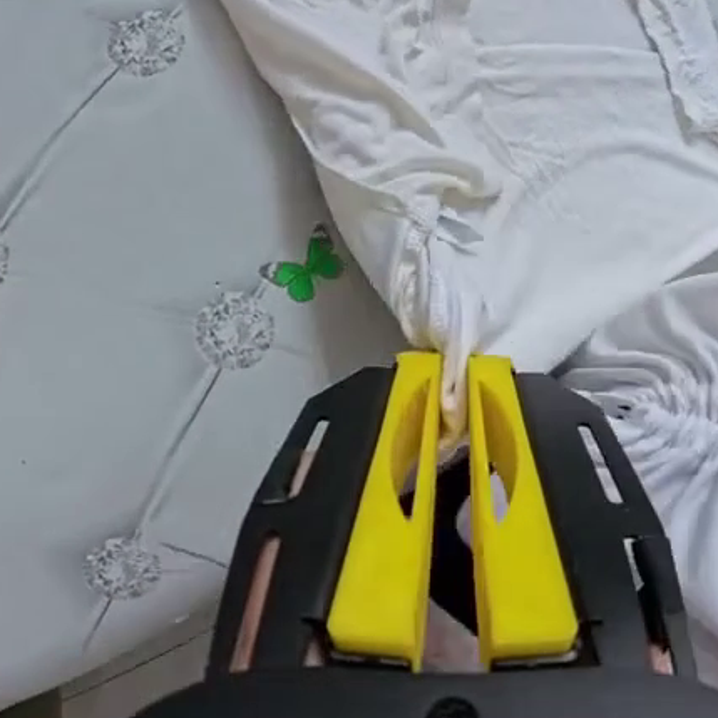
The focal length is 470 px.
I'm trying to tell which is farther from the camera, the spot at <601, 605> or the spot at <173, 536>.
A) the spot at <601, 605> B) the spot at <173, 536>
B)
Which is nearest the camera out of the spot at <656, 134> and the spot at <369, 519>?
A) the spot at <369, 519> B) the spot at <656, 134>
A)
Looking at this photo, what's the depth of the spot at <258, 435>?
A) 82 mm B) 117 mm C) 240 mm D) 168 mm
C)
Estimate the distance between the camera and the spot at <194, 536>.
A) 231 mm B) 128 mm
A)
